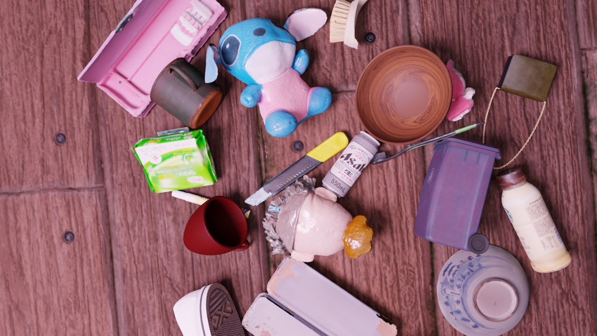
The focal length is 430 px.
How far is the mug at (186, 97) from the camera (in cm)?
66.1
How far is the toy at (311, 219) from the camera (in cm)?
66.2
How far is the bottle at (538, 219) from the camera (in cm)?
66.6
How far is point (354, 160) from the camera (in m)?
0.66
